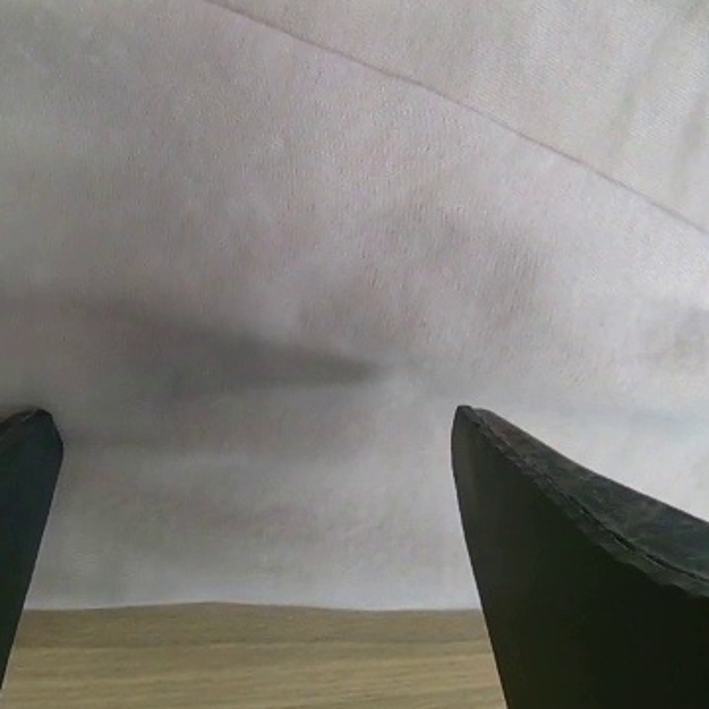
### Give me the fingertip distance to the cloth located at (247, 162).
50 mm

